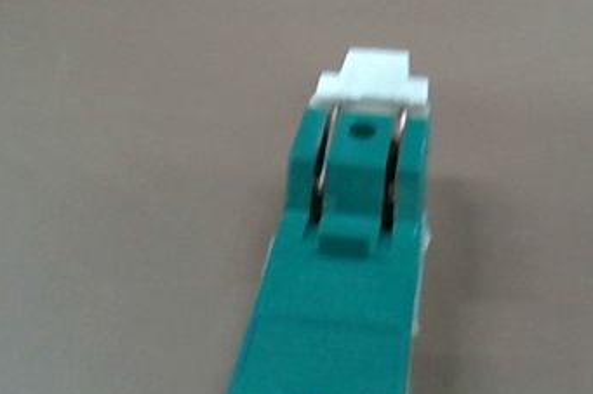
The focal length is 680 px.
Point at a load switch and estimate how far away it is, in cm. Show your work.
Pixel: (339, 294)
Endpoints: (267, 252), (421, 270)
Apparent span = sqrt((421 - 267)**2 + (270 - 252)**2) = 155 px
Physical span ~ 4.4 cm
Depth = focal length * physical span / apparent span = 680 * 4.4 / 155 = 19.3 cm
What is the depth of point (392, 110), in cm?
22.1
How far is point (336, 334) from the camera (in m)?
0.174
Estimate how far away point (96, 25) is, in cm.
34.6
